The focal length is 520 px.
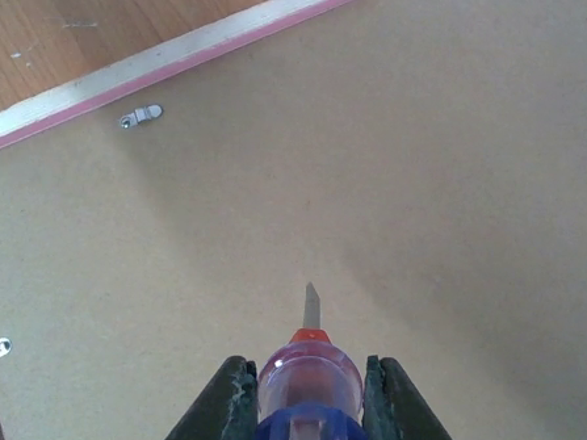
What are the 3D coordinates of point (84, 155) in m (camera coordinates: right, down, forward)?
(-0.113, -0.035, 0.278)

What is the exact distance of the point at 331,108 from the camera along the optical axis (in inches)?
11.24

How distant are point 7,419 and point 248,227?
0.14 meters

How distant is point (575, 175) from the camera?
0.28 metres

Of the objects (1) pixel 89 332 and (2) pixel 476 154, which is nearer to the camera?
(1) pixel 89 332

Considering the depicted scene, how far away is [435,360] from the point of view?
0.25 m

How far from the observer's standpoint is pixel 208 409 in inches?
2.86

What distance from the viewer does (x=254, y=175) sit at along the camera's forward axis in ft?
0.90

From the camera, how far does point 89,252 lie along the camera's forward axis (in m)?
0.26

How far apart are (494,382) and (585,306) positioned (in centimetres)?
6.2

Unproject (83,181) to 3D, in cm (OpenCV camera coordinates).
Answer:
(-11.1, -2.0, 27.3)

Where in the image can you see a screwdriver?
(305, 415)

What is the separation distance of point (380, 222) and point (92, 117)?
0.551 feet

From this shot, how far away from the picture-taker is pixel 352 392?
10.0 centimetres

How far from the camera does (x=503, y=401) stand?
0.798 feet

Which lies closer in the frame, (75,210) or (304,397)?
(304,397)

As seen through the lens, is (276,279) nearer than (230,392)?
No

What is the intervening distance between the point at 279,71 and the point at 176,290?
0.443ft
